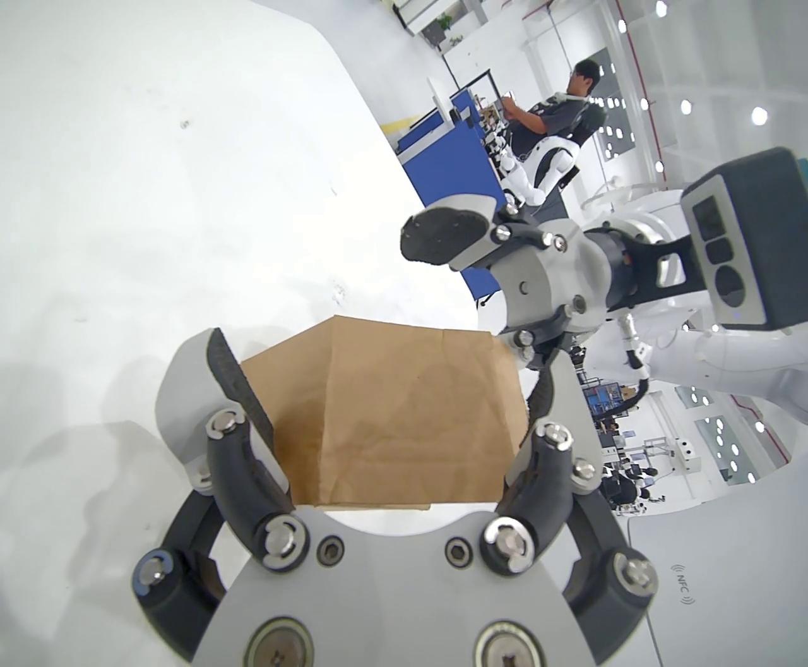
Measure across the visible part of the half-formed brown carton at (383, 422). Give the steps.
Real span ≈ 7.9 cm
Endpoints: (382, 507), (385, 323)
Apparent span = sqrt((385 - 382)^2 + (507 - 323)^2) = 184 px
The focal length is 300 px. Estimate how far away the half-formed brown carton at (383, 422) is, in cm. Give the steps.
Depth = focal length * real span / apparent span = 300 * 7.9 / 184 = 12.9 cm
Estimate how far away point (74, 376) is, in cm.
11.6
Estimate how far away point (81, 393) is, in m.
0.12
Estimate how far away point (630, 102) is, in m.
5.31
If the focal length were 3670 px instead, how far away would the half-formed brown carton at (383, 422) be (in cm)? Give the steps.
Depth = focal length * real span / apparent span = 3670 * 7.9 / 184 = 157.6 cm
